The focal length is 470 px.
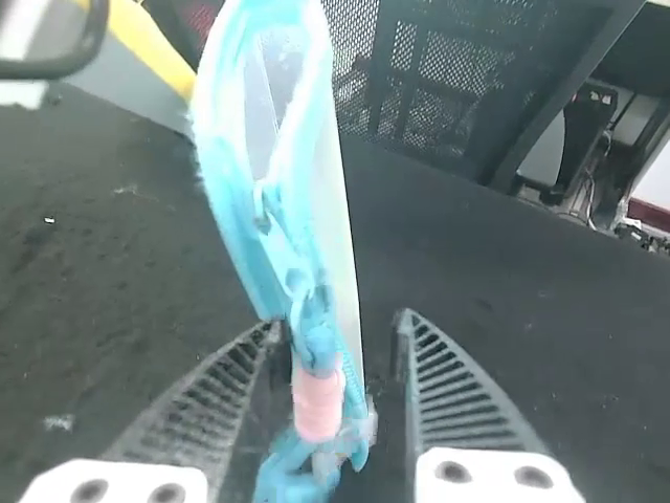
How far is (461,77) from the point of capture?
1.514 feet

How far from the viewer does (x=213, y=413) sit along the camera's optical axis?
0.093 m

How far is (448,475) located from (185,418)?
48 millimetres

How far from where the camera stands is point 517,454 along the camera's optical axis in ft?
0.261

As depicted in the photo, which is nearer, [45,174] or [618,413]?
[618,413]

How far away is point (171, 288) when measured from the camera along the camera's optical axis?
0.329 meters

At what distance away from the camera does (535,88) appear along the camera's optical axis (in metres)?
0.427

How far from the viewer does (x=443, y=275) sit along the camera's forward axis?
1.133 ft

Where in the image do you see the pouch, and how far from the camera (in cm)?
(284, 178), 10.6 cm

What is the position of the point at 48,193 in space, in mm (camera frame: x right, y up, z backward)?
(-228, 43, -387)

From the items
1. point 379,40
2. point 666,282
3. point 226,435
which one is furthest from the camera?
point 379,40

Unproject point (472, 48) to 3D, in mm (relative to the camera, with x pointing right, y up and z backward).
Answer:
(131, 181, -436)

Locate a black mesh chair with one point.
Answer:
(471,73)

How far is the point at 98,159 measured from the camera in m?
0.418

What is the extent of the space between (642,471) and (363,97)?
1.368ft

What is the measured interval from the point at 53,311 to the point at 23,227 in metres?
0.090

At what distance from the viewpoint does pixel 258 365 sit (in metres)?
0.109

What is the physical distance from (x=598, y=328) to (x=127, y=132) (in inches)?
16.64

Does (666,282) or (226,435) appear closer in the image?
(226,435)
